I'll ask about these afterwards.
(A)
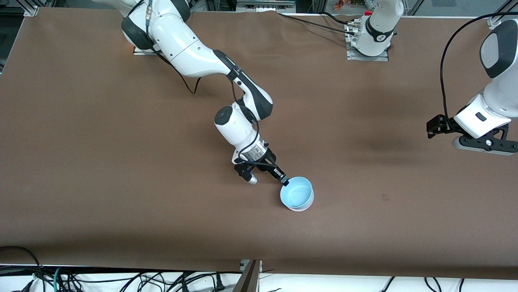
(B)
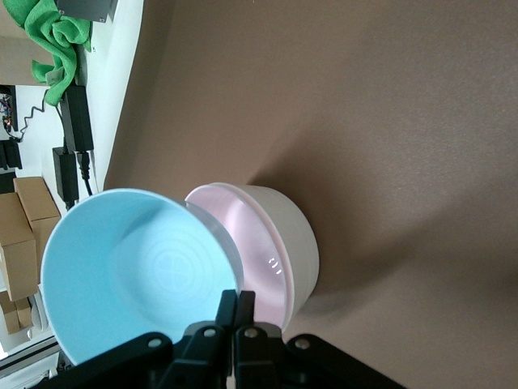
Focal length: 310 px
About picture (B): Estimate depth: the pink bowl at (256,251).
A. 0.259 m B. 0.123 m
A
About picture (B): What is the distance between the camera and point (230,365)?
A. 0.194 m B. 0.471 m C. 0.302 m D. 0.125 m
D
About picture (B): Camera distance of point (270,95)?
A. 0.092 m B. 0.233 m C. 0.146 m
B
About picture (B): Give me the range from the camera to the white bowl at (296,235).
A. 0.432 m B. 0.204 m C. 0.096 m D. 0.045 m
B
